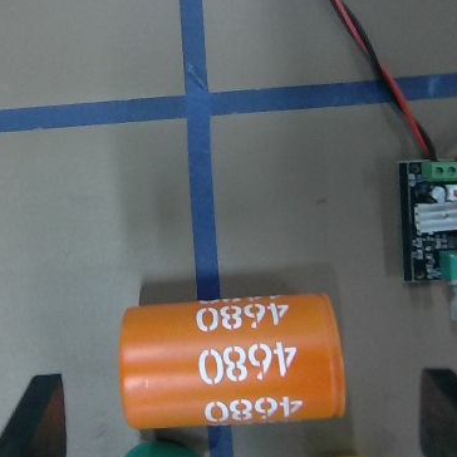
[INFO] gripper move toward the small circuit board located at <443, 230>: 9 cm to the right, 3 cm up, 8 cm forward.
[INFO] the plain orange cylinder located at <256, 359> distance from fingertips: 5 cm.
